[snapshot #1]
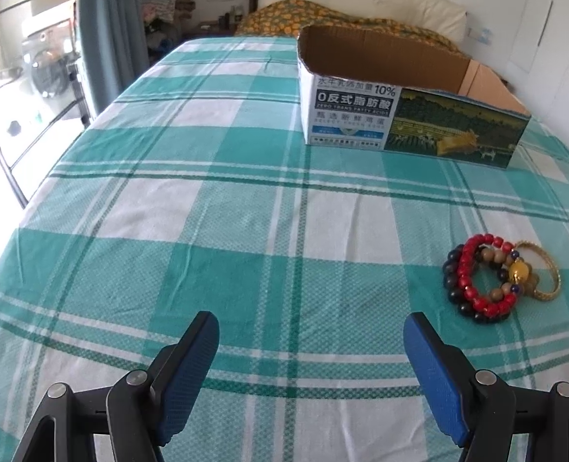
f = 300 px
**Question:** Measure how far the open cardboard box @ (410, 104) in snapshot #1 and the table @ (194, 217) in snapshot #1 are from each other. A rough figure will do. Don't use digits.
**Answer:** twenty-three centimetres

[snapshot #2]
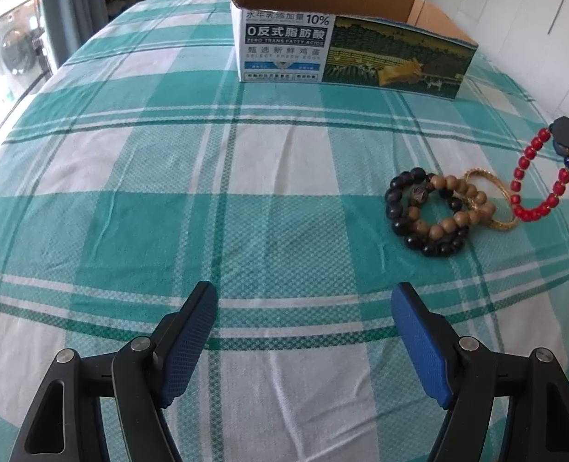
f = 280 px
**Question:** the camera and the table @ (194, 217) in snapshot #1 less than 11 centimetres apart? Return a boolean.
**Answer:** false

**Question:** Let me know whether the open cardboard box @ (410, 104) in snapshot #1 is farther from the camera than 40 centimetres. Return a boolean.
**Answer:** false

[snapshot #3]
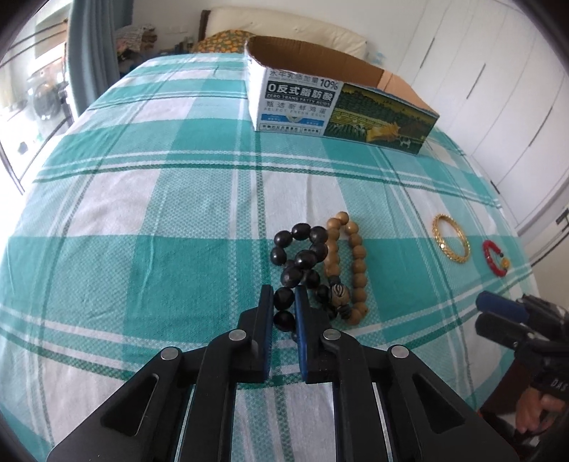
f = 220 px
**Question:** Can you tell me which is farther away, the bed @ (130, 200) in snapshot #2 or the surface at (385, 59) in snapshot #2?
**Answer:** the surface at (385, 59) in snapshot #2

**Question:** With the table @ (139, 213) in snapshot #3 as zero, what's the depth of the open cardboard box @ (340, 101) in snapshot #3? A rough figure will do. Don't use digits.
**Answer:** seven centimetres

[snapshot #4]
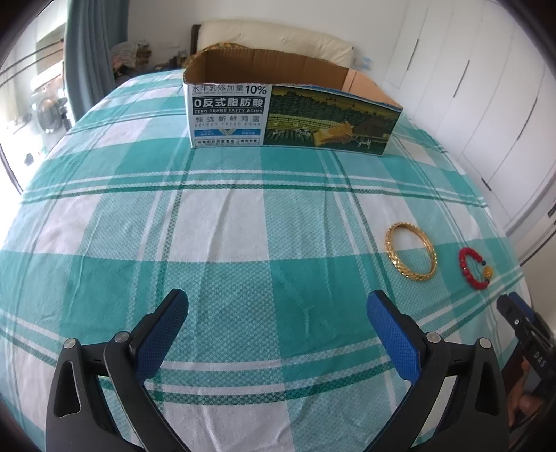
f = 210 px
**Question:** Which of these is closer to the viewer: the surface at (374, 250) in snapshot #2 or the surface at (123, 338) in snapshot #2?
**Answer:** the surface at (123, 338) in snapshot #2

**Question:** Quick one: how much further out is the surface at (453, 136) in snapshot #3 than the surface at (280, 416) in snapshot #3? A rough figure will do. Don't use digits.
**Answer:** one hundred forty-seven centimetres

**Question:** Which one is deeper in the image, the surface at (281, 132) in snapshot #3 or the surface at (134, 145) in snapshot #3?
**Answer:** the surface at (281, 132) in snapshot #3

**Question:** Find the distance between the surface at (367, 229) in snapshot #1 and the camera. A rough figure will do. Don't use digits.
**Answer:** twenty-three centimetres

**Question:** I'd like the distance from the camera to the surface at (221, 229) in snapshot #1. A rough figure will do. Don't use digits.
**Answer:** twenty-three centimetres

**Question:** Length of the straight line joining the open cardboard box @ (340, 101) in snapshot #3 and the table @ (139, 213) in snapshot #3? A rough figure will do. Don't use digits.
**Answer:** twenty-three centimetres

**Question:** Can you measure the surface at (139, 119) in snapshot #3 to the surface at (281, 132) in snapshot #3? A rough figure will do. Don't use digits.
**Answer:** nineteen centimetres

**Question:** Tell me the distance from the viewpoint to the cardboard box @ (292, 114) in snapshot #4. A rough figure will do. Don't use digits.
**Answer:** twenty-one centimetres

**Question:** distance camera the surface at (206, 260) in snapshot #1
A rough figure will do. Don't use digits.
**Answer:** twenty-one centimetres

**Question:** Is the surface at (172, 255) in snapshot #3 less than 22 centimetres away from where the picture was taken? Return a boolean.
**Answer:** true

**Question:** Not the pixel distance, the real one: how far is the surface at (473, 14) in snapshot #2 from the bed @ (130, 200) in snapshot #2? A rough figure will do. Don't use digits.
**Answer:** three hundred four centimetres

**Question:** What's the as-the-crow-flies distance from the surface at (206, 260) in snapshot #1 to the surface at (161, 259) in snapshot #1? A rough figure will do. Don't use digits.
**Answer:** three centimetres

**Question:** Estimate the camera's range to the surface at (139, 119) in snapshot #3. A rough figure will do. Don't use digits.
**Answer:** twenty-two centimetres

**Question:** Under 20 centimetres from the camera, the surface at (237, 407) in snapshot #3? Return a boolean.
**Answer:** true

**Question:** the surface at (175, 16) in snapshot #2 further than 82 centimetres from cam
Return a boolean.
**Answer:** false

